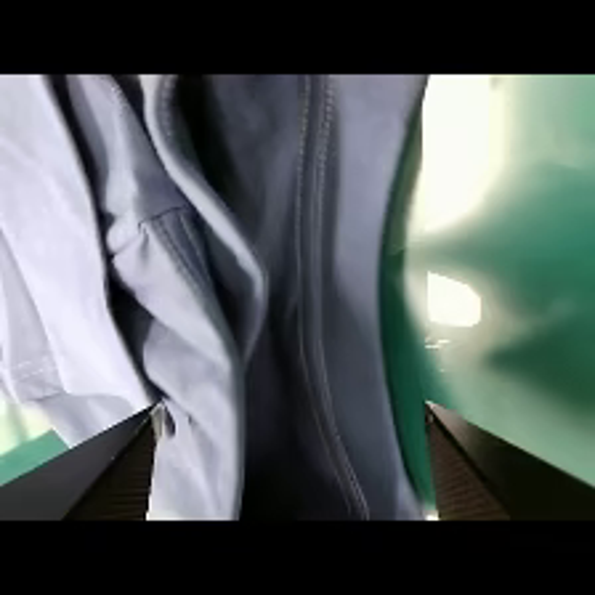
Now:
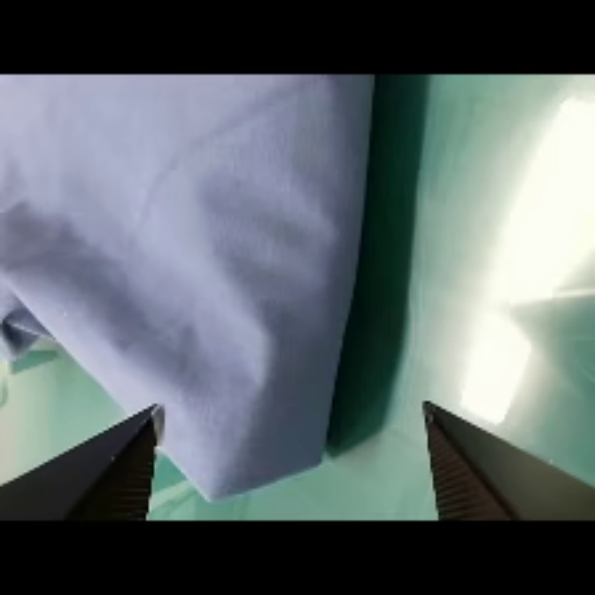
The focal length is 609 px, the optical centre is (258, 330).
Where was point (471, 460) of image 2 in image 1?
on the gripper
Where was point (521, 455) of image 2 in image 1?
on the gripper
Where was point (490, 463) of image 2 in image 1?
on the gripper
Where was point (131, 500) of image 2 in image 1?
on the gripper
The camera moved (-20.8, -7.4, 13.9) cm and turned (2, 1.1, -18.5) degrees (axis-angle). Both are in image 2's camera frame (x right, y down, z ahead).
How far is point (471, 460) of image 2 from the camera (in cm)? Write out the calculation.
In image 1: it moves with the camera, so can't triangulate
Depth by eye ≈ 13.1 cm
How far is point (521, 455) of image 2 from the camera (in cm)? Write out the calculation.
In image 1: it moves with the camera, so can't triangulate
Depth by eye ≈ 12.8 cm
